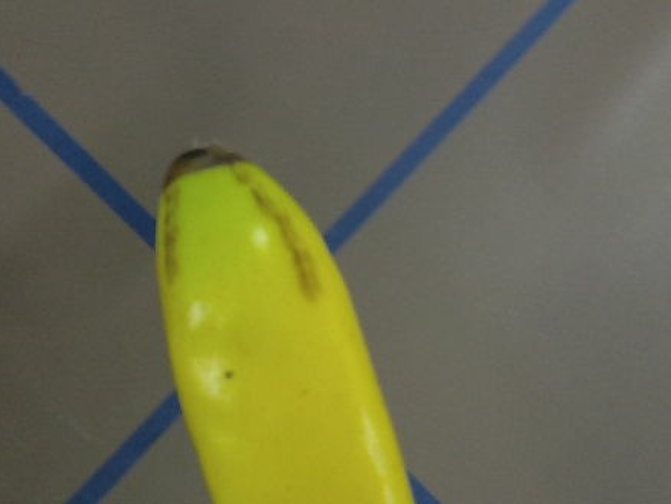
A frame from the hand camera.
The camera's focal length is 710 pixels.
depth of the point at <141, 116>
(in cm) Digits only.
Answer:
29.9
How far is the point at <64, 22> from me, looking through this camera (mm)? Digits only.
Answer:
289
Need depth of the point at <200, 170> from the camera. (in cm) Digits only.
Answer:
14.6
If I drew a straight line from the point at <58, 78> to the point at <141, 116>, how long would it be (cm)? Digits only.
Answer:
3.6
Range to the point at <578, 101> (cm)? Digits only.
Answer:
36.2
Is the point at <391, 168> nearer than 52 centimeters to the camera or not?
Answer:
yes
